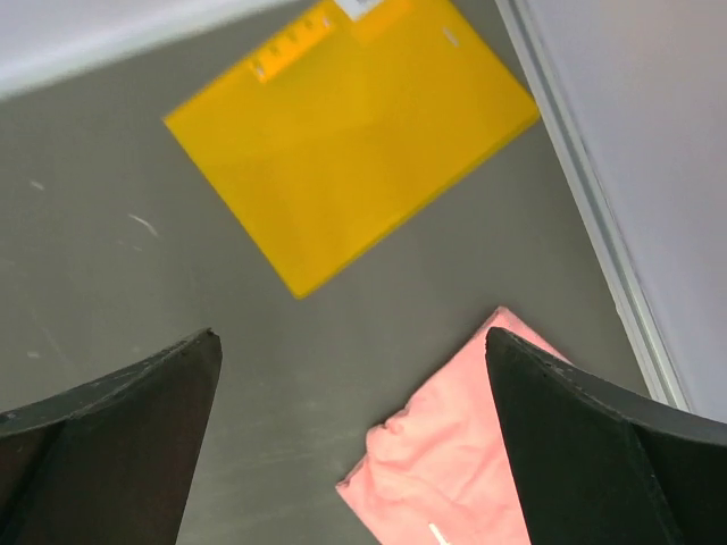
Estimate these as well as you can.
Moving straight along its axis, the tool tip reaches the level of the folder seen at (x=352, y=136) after 33.9 centimetres.
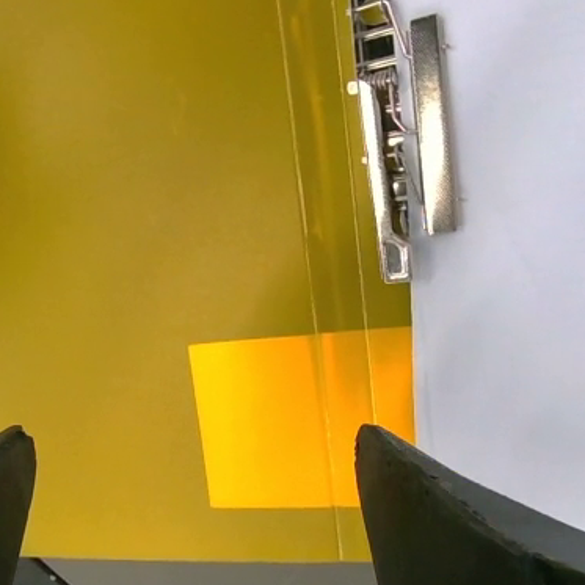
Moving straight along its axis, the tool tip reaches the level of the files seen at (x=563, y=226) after 7.6 centimetres.
